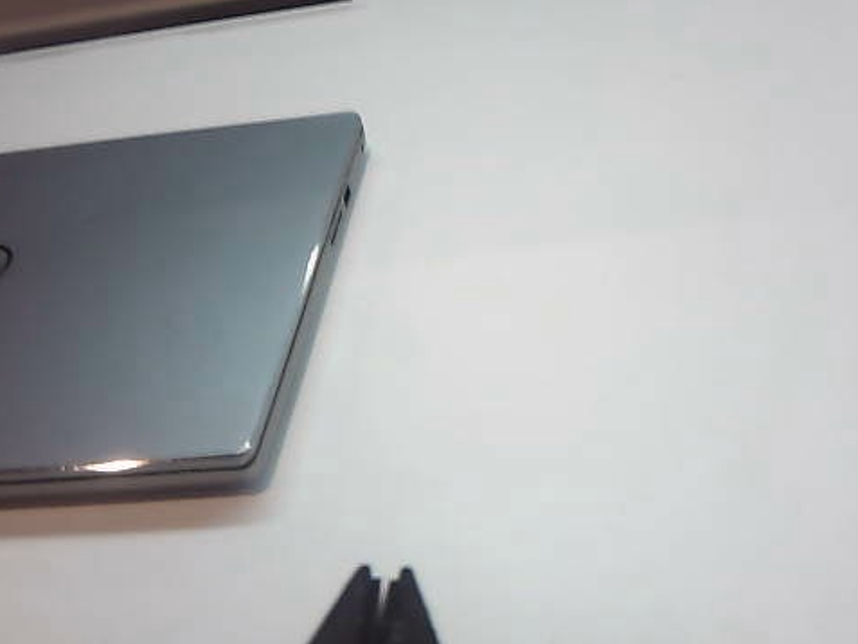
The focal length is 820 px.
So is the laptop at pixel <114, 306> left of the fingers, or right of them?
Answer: I'd say left.
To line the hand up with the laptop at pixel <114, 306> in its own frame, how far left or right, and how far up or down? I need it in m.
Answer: Move the gripper 0.134 meters left and 0.096 meters down.
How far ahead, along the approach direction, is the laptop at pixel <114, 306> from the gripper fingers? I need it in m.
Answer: I'd say 0.207 meters.
